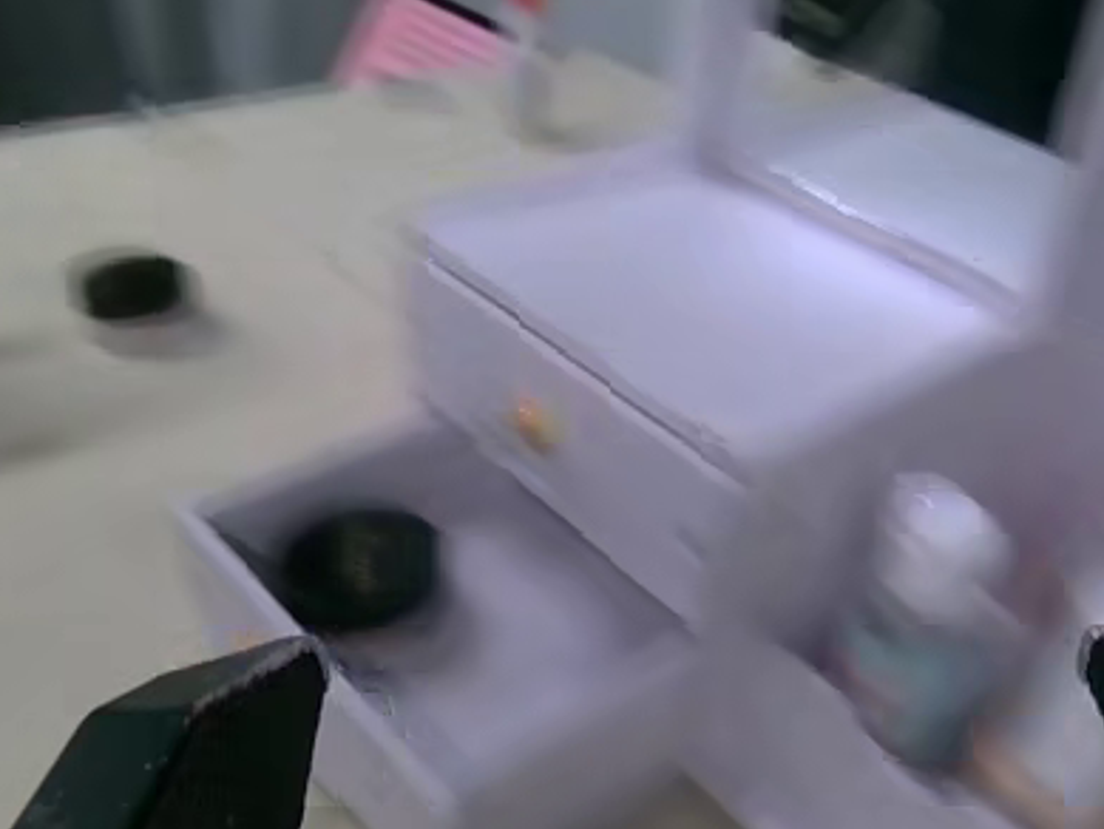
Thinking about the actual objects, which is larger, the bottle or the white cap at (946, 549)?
The bottle.

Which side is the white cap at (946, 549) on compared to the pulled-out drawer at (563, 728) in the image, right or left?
Right.

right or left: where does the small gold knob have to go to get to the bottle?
Right.

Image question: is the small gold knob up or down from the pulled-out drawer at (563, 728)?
Up.

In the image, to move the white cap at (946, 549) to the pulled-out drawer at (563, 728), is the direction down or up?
Down.

